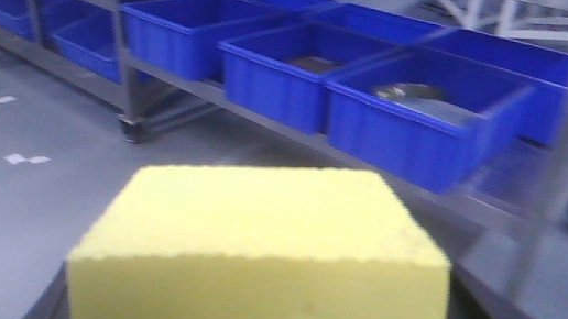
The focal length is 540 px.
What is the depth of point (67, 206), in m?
1.769
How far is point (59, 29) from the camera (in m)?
2.434
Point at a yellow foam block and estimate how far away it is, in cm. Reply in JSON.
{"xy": [259, 282], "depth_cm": 7.6}
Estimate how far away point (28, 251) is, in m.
1.577
